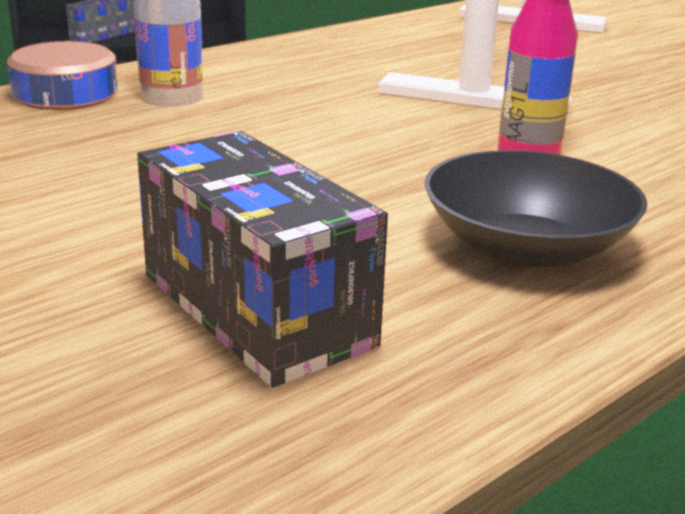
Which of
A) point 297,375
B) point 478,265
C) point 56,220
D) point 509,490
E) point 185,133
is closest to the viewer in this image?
point 509,490

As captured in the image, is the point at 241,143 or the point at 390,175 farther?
the point at 390,175

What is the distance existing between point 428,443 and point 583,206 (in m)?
0.245

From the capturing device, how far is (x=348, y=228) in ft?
1.358

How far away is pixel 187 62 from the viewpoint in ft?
2.490

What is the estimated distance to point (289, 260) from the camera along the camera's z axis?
401 mm

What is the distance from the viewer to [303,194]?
0.439 metres

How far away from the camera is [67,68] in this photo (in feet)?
2.424

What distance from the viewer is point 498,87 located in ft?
2.630

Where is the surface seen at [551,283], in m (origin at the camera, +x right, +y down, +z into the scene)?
(0.115, 0.015, 0.521)

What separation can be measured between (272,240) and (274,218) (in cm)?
2.1

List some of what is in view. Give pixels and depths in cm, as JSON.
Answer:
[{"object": "bowl", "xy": [534, 205], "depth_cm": 59.5}]

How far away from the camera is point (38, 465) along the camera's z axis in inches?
14.74

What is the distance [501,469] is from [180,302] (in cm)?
19.0

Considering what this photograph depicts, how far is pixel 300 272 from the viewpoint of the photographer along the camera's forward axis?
1.336 feet

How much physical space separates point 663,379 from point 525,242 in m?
0.098

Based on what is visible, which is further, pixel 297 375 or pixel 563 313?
pixel 563 313

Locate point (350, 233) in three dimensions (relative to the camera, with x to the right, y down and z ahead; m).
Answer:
(0.004, -0.010, 0.416)
